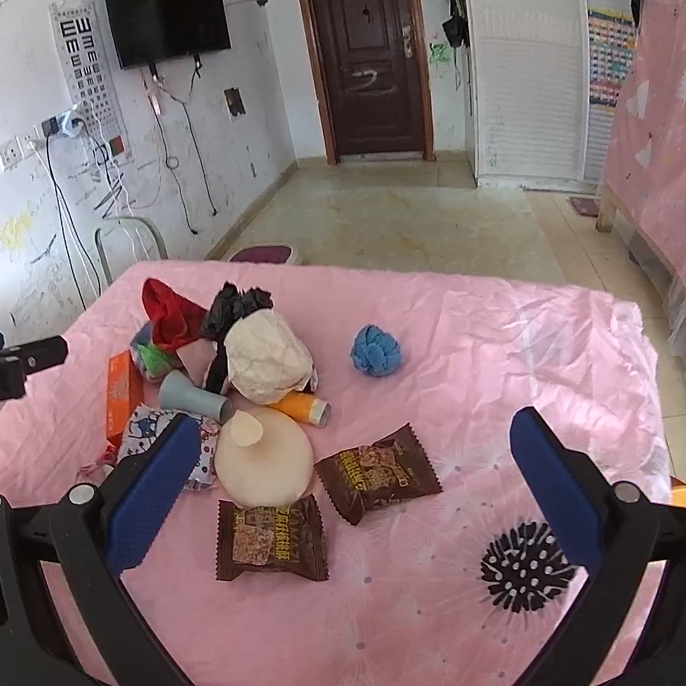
> If this photo were printed on thin paper and held up to a light, would the round cream disc look to the right or left of the blue yarn ball when seen from the back?
right
> Hit the grey cup from its left side, as seen in the image: would it move toward the picture's middle?
yes
> Which way would a fan aimed from the orange tube at the grey cup push the air, left or right as seen by the camera?
left
> In the camera's image, would moving the round cream disc straight to the right head it toward the blue yarn ball?
yes
